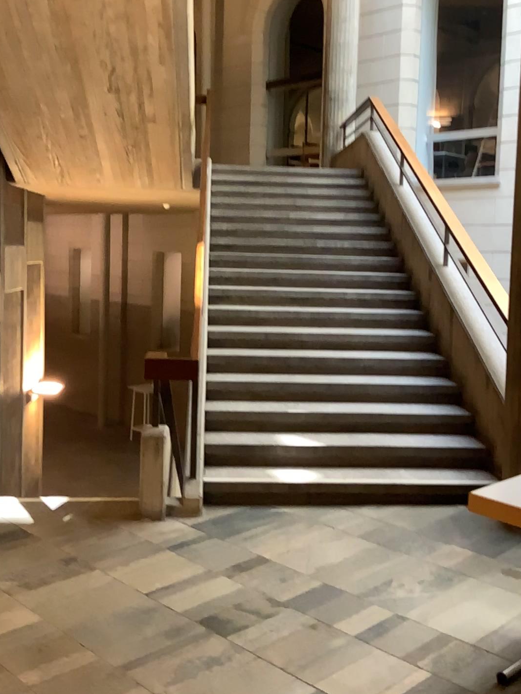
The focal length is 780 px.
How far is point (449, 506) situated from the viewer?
192 inches

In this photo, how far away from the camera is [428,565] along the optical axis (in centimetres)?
402

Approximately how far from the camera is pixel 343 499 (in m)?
4.99

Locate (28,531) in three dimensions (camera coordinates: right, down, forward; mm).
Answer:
(-1270, 1009, 4369)

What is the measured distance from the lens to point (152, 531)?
14.5 feet

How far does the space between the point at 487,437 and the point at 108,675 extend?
2809 mm

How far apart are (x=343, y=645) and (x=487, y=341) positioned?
2.15 metres

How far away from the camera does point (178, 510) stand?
15.7ft

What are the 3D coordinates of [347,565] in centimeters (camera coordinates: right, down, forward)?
(44, 110, 400)

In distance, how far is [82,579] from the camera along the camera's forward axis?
12.4ft

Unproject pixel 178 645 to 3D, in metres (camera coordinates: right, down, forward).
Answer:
(-0.32, 1.18, 3.18)

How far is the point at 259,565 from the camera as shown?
3983mm

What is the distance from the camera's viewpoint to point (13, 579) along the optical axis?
12.3ft

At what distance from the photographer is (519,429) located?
4603 millimetres
